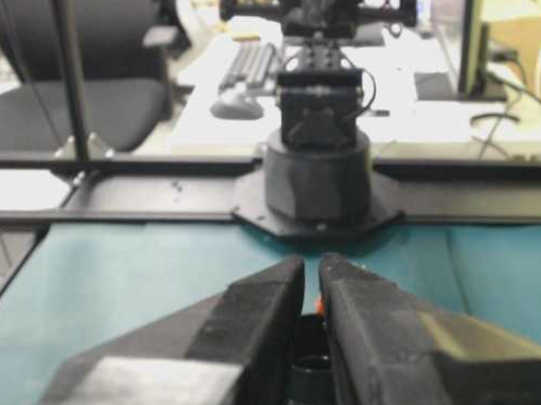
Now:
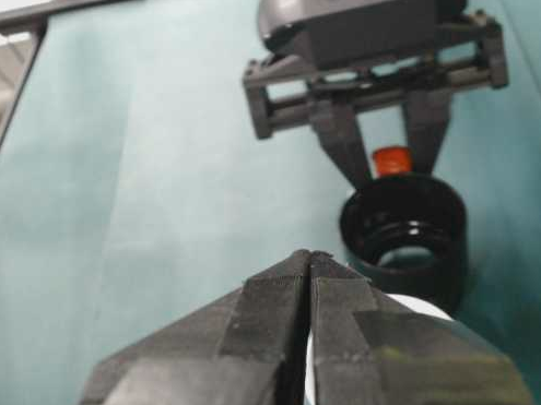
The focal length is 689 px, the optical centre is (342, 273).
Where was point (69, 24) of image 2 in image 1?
[70, 233]
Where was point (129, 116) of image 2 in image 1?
[107, 326]
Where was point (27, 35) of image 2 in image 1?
[26, 235]
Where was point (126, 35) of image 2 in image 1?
[120, 253]
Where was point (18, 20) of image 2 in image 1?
[20, 220]
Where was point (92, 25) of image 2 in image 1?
[90, 238]
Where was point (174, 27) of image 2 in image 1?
[166, 254]
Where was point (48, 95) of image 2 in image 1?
[34, 292]
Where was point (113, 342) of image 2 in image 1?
out of view
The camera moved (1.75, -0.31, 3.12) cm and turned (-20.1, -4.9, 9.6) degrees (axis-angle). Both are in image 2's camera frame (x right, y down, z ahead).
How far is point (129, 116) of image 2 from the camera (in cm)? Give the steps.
In image 1: (107, 326)
Lens distortion: small
Without the rotation = (107, 326) rotated by (20.1, 4.9, -9.6) degrees = (158, 117)
Disparity in x = 158 − 129 = 29 px
Pixels from centre = 158 − 342 = -184 px
Depth = (focal length × move right − pixels from centre × move ahead) / disparity = (689 × 1.75 − (-184) × 3.12) / 29 = (1205.75 − (-574.08)) / 29 = 1779.83 / 29 = 61.4 cm
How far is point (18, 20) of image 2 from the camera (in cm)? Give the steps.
In image 1: (20, 220)
Lens distortion: too large to triangulate
Depth by eye ≈ 75.8 cm
